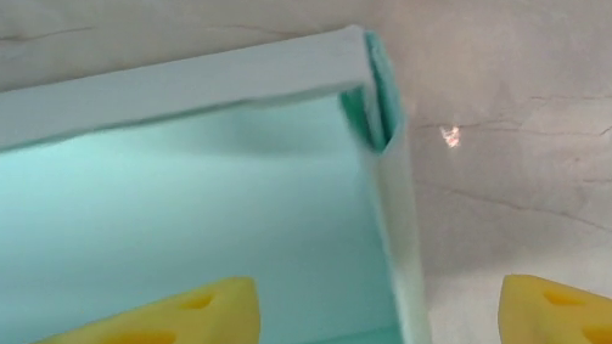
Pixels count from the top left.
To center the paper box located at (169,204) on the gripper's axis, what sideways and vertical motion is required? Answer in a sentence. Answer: Move the gripper 5.1 cm to the left and 0.1 cm up.
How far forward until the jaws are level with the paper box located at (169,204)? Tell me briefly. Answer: About 2.9 cm along the axis.
